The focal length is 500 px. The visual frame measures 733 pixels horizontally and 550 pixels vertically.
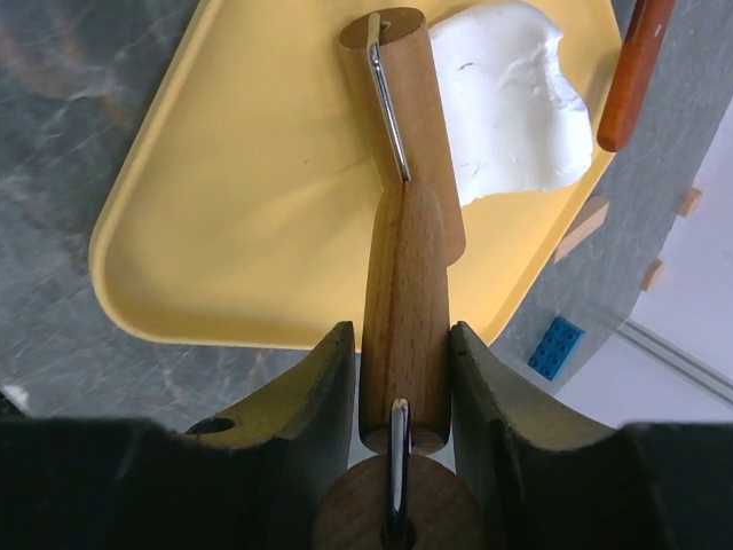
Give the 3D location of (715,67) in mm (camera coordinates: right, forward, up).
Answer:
(333, 445, 199)

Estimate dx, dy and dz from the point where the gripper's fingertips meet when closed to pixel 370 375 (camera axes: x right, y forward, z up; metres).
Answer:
(-0.009, -0.026, -0.008)

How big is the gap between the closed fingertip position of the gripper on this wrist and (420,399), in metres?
0.034

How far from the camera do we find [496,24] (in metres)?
0.186

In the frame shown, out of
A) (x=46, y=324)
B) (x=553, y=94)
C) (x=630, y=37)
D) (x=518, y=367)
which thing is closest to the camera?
(x=46, y=324)

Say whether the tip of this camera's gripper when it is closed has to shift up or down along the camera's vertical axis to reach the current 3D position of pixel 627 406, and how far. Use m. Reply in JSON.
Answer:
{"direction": "down", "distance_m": 0.187}

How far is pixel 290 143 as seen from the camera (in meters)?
0.181

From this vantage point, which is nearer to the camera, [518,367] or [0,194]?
[0,194]

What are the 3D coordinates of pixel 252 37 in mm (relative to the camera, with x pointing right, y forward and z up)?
(-34, 152, 72)

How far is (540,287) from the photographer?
43.2 centimetres

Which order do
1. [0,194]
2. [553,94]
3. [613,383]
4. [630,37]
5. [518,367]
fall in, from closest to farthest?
[0,194] → [553,94] → [630,37] → [518,367] → [613,383]

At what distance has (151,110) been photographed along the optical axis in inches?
5.71

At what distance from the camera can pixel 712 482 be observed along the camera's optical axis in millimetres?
30

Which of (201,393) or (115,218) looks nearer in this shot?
(115,218)

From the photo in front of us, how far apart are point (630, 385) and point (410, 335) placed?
2.537 feet

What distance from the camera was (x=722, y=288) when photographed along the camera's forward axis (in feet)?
2.221

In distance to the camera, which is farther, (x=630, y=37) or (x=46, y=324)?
(x=630, y=37)

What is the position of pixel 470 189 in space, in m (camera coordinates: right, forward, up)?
(0.048, 0.223, 0.039)

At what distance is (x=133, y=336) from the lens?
0.601 feet

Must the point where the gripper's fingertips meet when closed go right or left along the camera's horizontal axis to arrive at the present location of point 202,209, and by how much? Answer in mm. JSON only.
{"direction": "left", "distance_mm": 65}

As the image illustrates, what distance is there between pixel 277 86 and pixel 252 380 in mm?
135

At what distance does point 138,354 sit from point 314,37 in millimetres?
129

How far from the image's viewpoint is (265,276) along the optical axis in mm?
206

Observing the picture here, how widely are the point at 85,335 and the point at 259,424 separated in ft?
0.400

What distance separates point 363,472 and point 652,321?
33.62 inches

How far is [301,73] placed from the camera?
0.170 m

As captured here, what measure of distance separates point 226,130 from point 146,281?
0.188 feet
